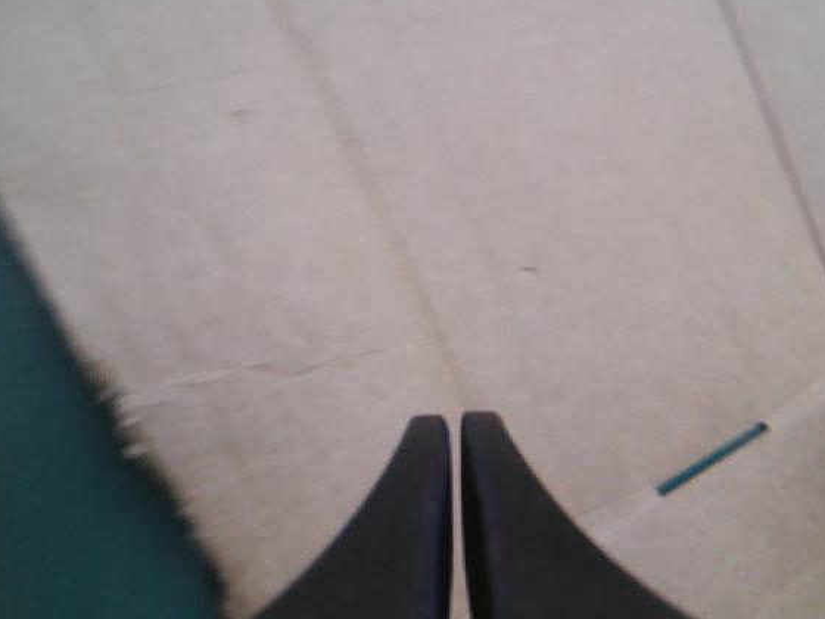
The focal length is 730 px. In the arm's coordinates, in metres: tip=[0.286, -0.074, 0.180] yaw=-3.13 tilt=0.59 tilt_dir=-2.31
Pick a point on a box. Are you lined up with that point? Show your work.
Box: at (425, 179)
Going straight down, the gripper lands at: (301, 403)
Error right in the image ≈ 0.044 m
Error up in the image ≈ 0.071 m
Image right, in the arm's axes = (cos(yaw), sin(yaw)) = (cos(-3.13), sin(-3.13)) = (-1.000, -0.012)
Image up, in the arm's axes = (-sin(yaw), cos(yaw)) = (0.012, -1.000)
Move = error right × image right + error up × image up = 0.044 × (-1.000, -0.012) + 0.071 × (0.012, -1.000) = (-0.043, -0.072) m
Goal = tip + move = (0.286, -0.074) + (-0.043, -0.072) = (0.243, -0.146) m
Length of the move = √((-0.043)² + (-0.072)²) = 0.084 m
Lined up (within 0.02 m)? 0.084 ≥ 0.02, so no
